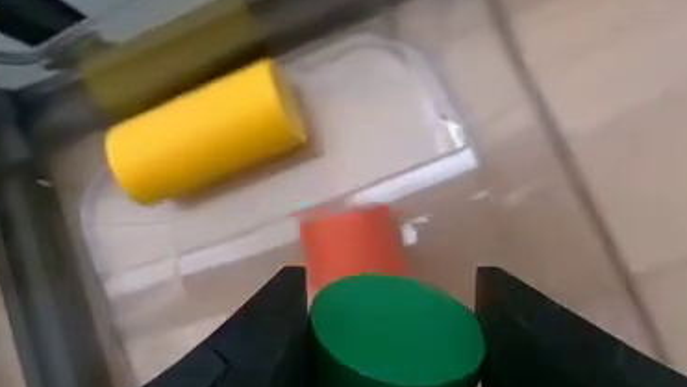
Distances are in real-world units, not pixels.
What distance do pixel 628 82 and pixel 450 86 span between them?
2.16 inches

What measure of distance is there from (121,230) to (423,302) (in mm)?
153

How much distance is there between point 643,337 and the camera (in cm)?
18.4

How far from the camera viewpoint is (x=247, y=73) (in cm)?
18.3

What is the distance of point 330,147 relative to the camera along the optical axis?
0.671ft

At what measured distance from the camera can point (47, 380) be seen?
20.8 centimetres

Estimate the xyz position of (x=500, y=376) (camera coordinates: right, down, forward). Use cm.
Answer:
(2.4, 2.8, 9.0)

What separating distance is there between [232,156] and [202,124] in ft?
0.044

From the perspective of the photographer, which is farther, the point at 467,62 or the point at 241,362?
the point at 467,62

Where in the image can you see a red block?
[352, 247]

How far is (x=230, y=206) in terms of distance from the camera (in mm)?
210

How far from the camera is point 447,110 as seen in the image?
0.650 feet

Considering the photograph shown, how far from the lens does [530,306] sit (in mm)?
88

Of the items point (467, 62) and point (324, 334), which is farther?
point (467, 62)

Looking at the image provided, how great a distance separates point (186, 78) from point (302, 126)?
1.64 inches

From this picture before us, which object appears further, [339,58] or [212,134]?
[339,58]

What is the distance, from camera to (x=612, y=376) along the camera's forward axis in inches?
2.61

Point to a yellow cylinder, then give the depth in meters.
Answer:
(206, 130), 0.183 meters

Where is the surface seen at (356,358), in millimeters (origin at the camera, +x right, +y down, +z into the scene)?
(2, 23, 83)
